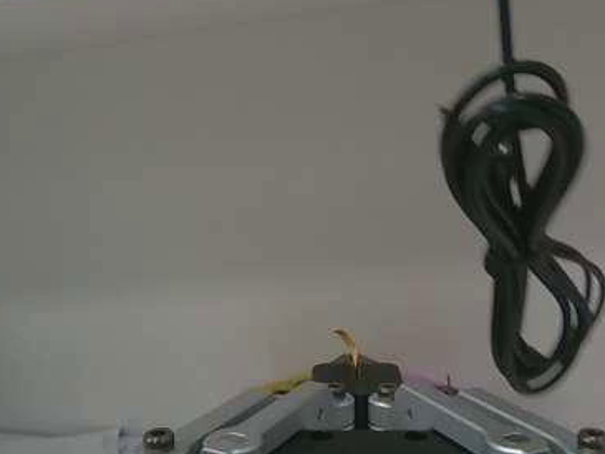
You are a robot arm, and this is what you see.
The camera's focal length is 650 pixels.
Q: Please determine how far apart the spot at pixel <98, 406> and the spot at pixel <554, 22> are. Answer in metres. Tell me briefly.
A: It comes to 0.458 m.
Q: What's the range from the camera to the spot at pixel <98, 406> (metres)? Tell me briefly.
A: Roughly 0.548 m.
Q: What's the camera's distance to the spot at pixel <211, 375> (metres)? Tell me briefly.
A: 0.523 m, roughly.
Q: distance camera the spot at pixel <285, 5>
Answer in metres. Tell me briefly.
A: I'd say 0.372 m.
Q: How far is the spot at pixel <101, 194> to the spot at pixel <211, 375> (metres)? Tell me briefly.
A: Best guess: 0.166 m.
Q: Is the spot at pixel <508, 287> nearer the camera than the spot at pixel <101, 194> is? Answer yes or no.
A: Yes.
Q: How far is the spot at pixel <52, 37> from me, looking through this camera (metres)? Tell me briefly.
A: About 0.373 m.
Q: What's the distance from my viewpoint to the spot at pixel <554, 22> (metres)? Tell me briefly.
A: I'd estimate 0.415 m.
